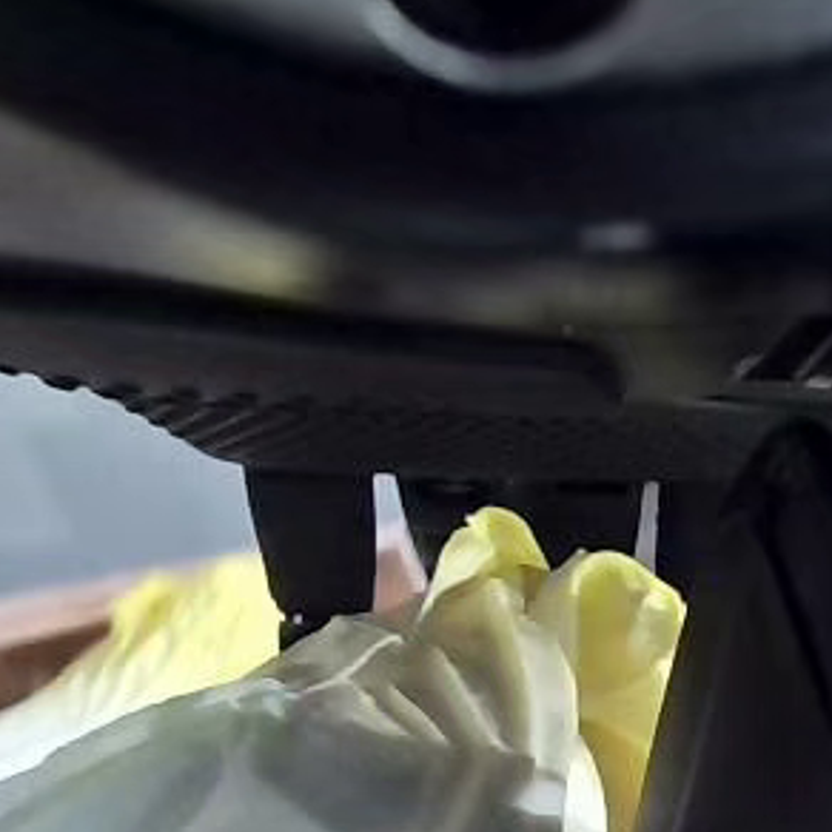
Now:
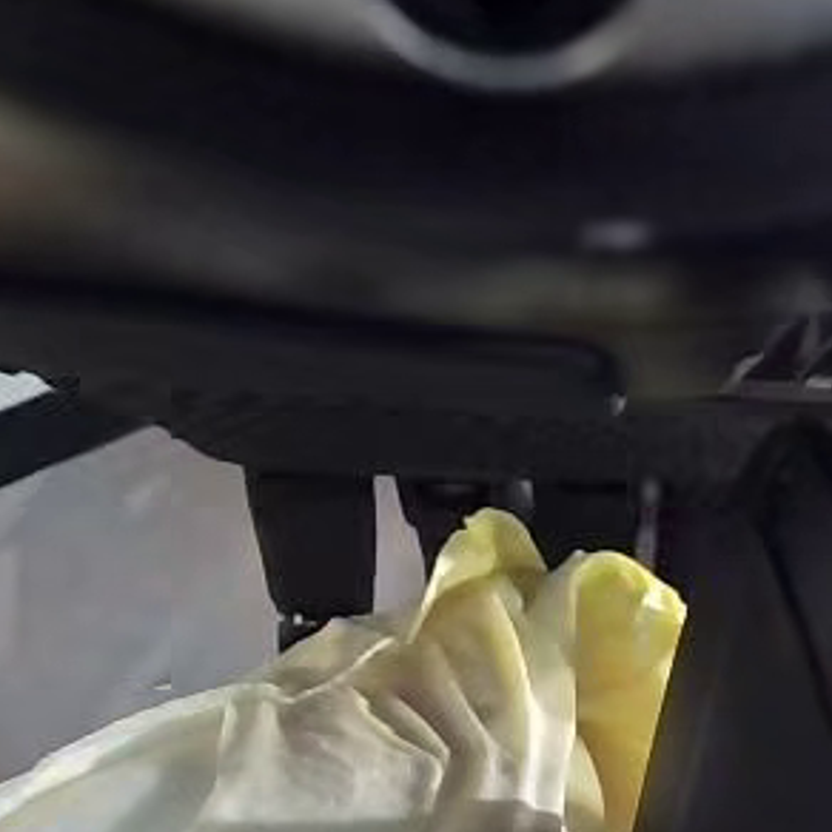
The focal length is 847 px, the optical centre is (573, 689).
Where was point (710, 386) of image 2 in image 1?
on the gripper
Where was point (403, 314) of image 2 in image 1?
on the gripper
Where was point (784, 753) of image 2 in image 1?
on the gripper
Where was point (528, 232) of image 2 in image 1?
on the gripper
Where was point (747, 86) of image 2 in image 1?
on the gripper
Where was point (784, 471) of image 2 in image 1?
on the gripper
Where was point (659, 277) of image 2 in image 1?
on the gripper
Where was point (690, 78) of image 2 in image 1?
on the gripper
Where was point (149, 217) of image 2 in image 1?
on the gripper
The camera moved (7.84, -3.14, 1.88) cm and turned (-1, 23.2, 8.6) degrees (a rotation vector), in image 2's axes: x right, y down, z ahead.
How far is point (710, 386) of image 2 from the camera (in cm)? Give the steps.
Match in image 1: it moves with the camera, so can't triangulate
Depth ≈ 5.3 cm
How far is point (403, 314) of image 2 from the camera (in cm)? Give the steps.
Match in image 1: it moves with the camera, so can't triangulate
Depth ≈ 4.7 cm
